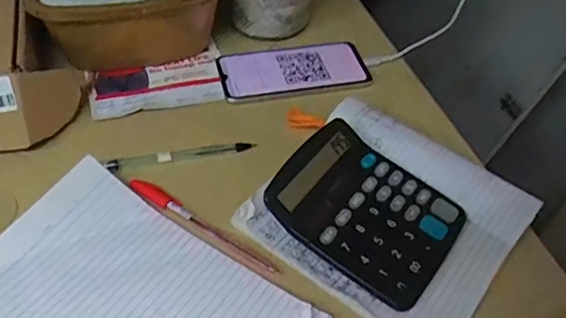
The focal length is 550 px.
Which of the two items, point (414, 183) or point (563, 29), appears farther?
point (563, 29)

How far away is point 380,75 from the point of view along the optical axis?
1.935ft

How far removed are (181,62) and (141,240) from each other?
0.763 ft

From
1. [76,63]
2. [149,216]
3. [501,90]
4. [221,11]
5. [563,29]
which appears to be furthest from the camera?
[501,90]

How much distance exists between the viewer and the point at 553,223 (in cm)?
127.1

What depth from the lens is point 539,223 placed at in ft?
4.245

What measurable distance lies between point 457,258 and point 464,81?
771 mm

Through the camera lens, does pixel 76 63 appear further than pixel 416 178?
Yes

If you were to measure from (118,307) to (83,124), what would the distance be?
199 millimetres

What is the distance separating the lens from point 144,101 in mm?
555

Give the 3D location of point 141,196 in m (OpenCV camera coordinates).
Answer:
(-0.120, 0.031, 0.462)

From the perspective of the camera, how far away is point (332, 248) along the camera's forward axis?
423mm

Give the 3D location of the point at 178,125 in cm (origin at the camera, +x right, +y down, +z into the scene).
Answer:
(-10.3, -3.3, 53.9)

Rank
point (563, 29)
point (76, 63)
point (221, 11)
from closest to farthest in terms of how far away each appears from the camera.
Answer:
point (76, 63) → point (221, 11) → point (563, 29)

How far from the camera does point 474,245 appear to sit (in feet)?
1.474

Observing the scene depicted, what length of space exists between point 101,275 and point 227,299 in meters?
0.097

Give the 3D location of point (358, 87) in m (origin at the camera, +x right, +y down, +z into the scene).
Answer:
(0.081, -0.077, 0.590)

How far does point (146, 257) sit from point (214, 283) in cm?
5.8

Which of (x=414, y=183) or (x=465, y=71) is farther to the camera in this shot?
(x=465, y=71)

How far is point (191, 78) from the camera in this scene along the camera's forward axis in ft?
1.891

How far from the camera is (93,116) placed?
20.93 inches

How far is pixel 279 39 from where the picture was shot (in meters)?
0.630

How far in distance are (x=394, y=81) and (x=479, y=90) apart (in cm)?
60.8
